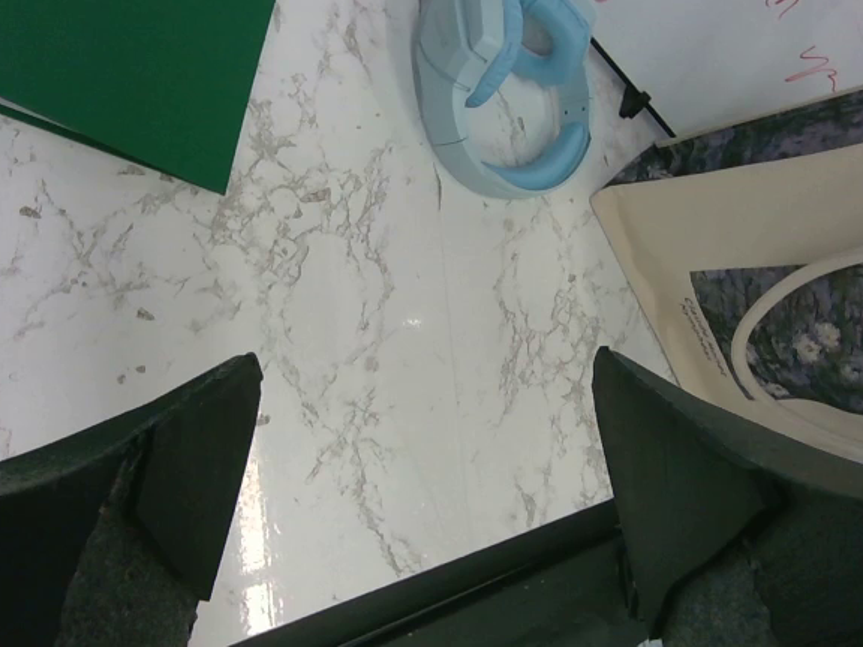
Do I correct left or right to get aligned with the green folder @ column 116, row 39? Left
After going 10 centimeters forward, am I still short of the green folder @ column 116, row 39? Yep
